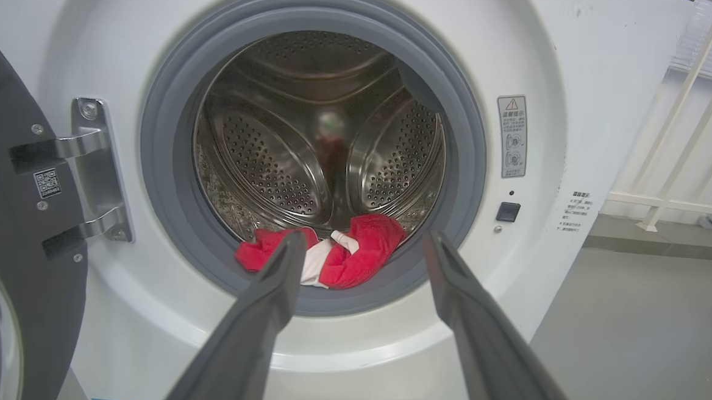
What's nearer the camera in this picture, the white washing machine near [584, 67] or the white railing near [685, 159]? The white washing machine sits closer.
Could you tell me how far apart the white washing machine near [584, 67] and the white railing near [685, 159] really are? Estimated: 1598 millimeters.
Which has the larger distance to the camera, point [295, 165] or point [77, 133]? Point [295, 165] is more distant.
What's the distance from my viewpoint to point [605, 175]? Close to 285 millimeters.
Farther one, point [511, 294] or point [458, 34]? Looks like point [511, 294].
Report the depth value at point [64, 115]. 248 millimeters, roughly.
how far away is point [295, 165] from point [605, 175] About 537 millimeters.
